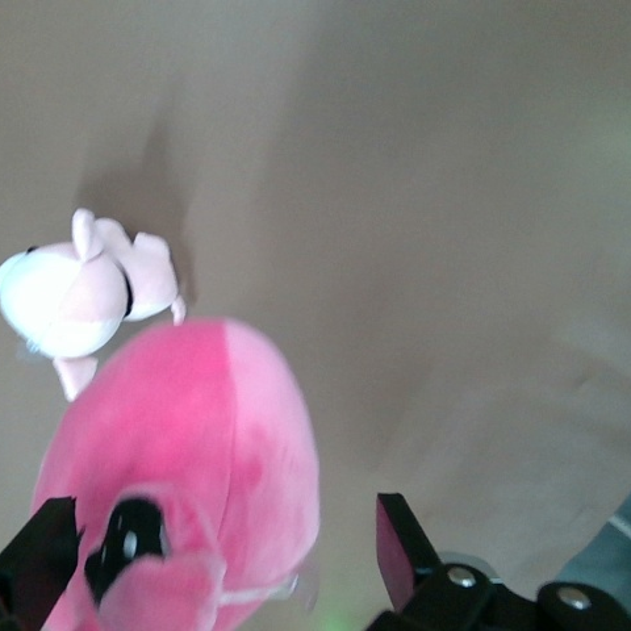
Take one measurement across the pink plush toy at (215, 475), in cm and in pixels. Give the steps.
Actual size ≈ 11.7 cm
Edge pixels: (40, 475), (317, 475)
Size in the image = 317 − 40 = 277 px
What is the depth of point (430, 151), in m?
0.54
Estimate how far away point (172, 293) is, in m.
0.55
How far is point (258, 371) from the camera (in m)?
0.23
